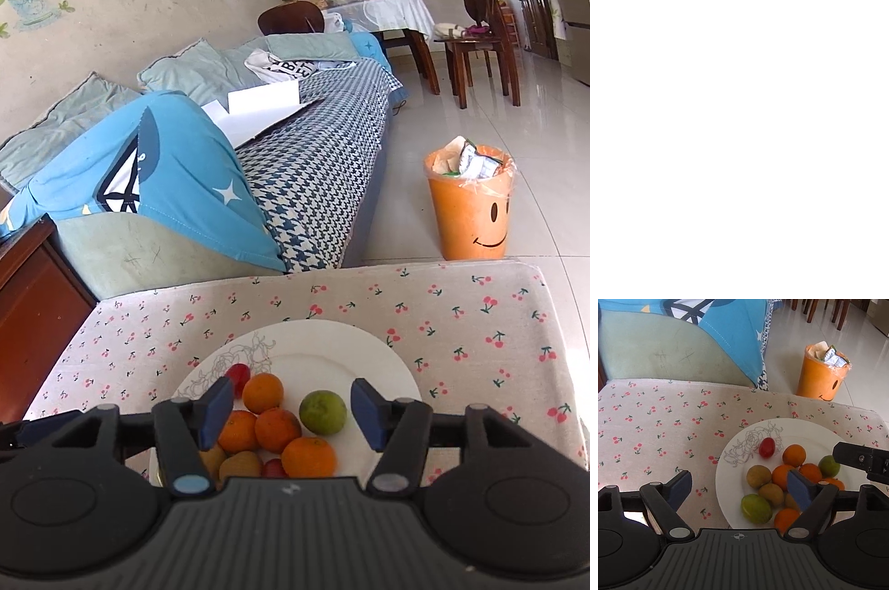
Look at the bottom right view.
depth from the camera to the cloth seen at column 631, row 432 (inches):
11.1
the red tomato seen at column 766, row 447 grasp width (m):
0.022
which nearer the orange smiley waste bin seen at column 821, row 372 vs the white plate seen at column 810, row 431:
white plate
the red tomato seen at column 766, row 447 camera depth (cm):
26.4
